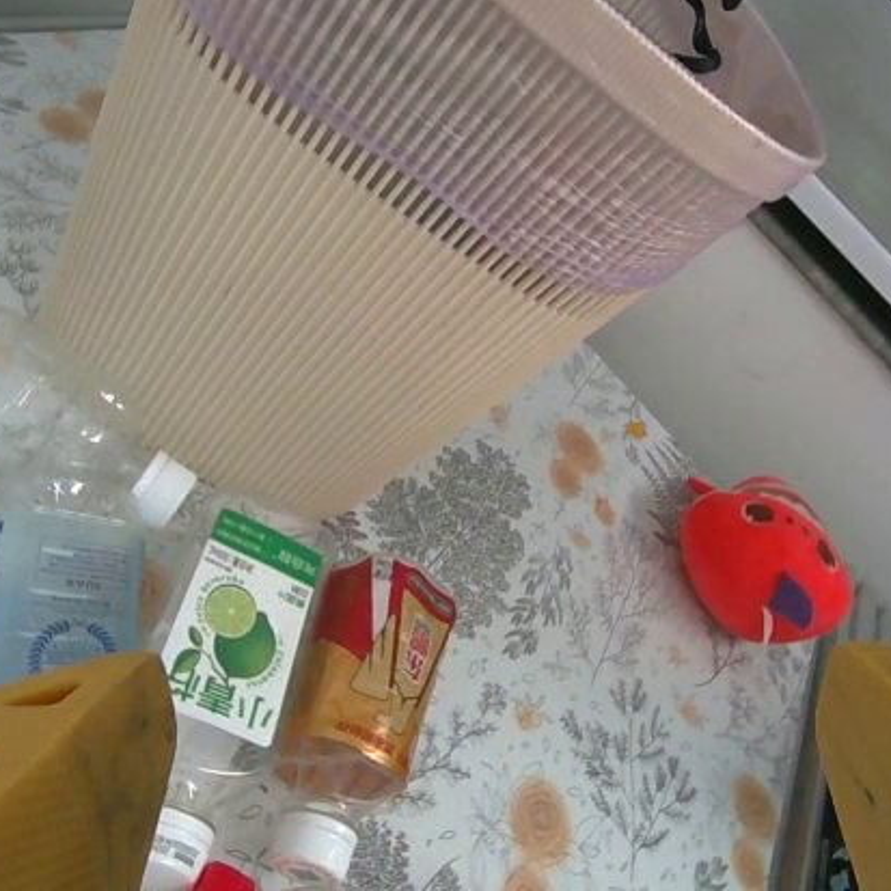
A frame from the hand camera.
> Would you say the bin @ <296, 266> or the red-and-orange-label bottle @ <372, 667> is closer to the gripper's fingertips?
bin
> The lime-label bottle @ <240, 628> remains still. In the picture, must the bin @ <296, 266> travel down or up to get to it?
down
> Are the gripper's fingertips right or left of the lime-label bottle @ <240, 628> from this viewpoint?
right
